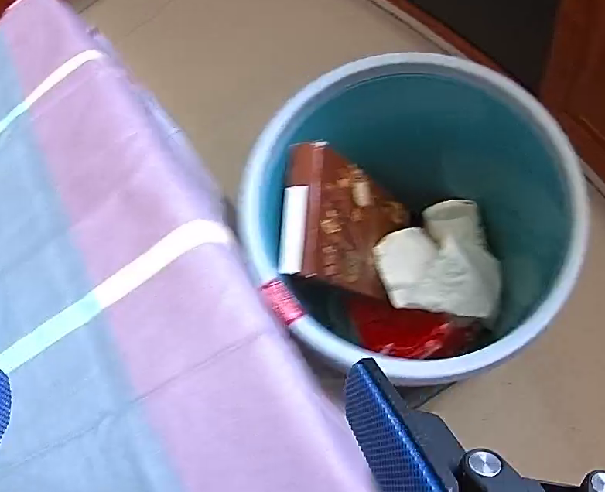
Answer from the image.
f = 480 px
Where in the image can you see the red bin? red bin not visible
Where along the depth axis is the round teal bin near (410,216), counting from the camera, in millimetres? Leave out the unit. 470
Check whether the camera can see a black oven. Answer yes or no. no
